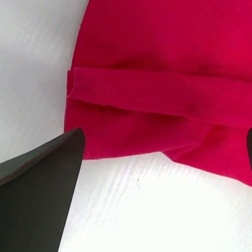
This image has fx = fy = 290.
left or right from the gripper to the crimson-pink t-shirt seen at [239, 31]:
Right.
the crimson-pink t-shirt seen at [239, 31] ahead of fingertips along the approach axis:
91 mm.
